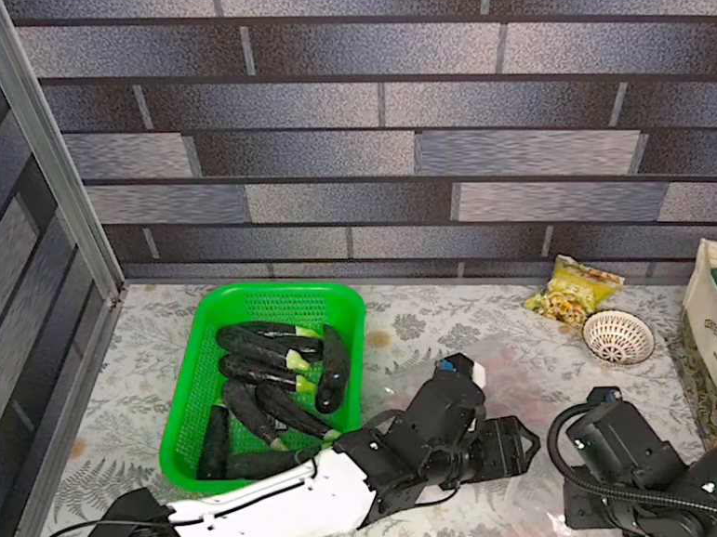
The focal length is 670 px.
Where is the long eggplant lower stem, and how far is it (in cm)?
(250, 372), 105.6 cm
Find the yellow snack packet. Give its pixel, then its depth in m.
(574, 291), 1.162 m
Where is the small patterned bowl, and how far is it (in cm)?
(616, 334), 113.3 cm
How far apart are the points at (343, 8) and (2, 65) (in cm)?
47.2
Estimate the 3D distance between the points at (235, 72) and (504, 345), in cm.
59.7
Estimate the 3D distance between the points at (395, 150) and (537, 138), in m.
0.223
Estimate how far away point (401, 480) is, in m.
0.616
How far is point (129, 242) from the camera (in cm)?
120.3
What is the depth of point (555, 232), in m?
1.202
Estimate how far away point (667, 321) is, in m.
1.182
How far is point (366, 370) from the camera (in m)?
1.117
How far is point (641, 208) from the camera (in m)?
1.166
